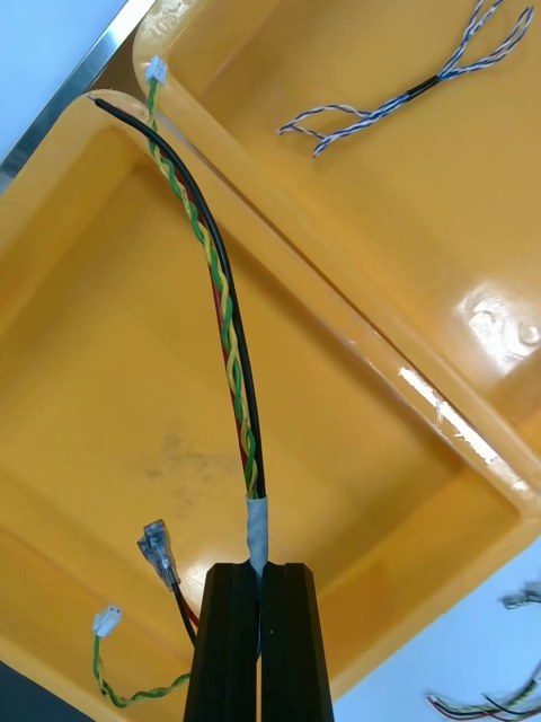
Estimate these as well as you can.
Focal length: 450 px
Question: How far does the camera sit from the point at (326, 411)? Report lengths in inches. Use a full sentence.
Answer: The point at (326, 411) lies at roughly 12.2 inches from the camera.

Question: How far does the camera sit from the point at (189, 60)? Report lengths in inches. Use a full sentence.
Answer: The point at (189, 60) lies at roughly 8.5 inches from the camera.

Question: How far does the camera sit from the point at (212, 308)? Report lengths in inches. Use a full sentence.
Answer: The point at (212, 308) lies at roughly 11.4 inches from the camera.

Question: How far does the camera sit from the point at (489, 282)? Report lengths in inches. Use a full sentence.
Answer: The point at (489, 282) lies at roughly 11.3 inches from the camera.

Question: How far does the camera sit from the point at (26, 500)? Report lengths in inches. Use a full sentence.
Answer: The point at (26, 500) lies at roughly 12.7 inches from the camera.

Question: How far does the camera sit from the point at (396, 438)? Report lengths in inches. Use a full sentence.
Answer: The point at (396, 438) lies at roughly 12.4 inches from the camera.

